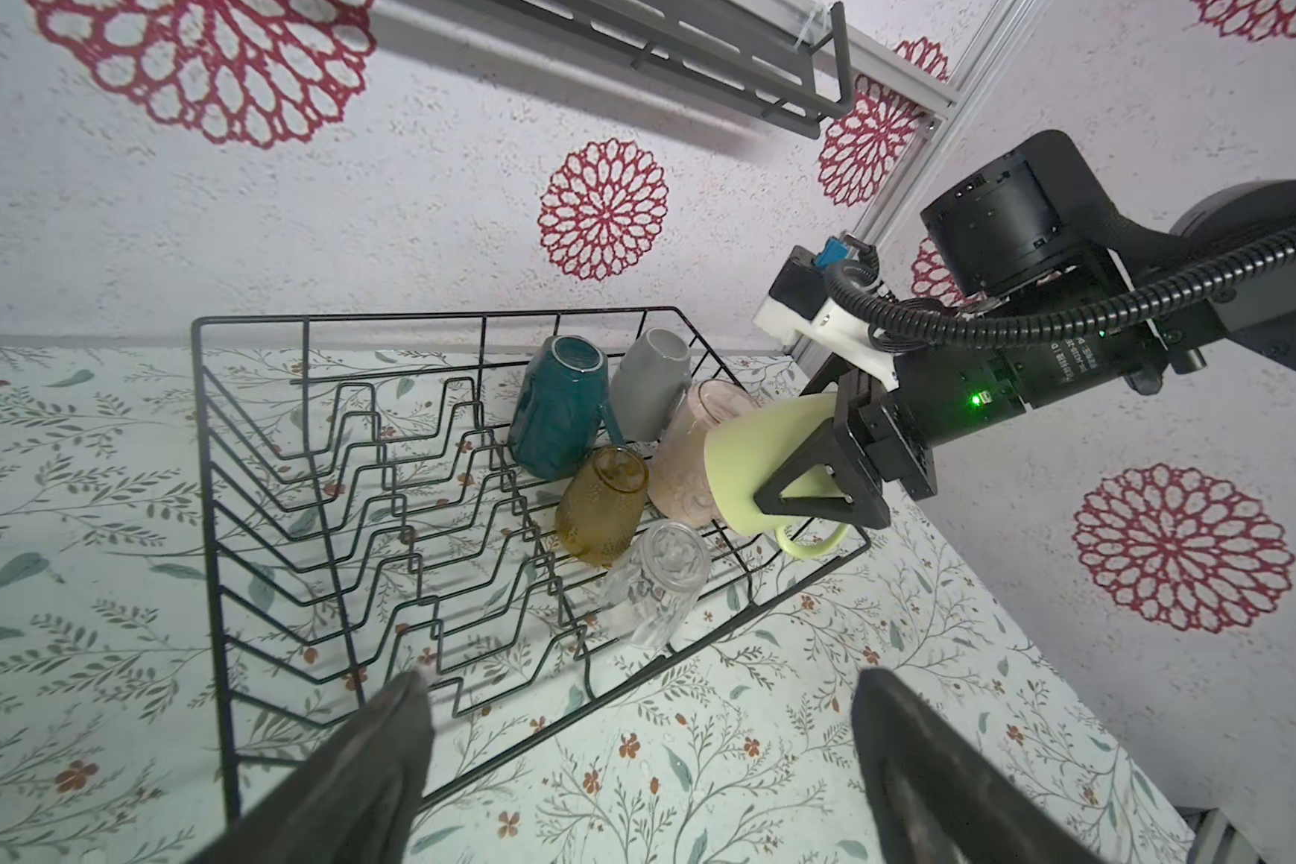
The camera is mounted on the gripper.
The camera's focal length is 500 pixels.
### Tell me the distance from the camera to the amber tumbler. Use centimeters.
roughly 40.2 cm

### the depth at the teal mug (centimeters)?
roughly 42.5 cm

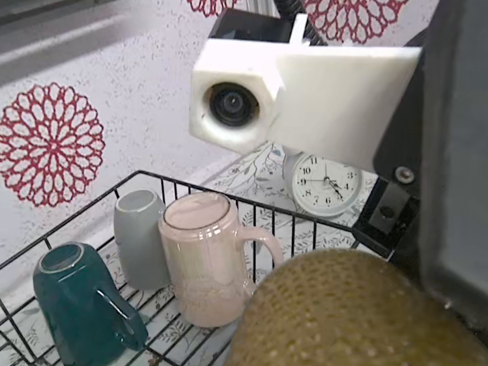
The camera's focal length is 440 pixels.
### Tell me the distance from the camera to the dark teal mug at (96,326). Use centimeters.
roughly 43.6 cm

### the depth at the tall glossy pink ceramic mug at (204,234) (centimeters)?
roughly 41.6 cm

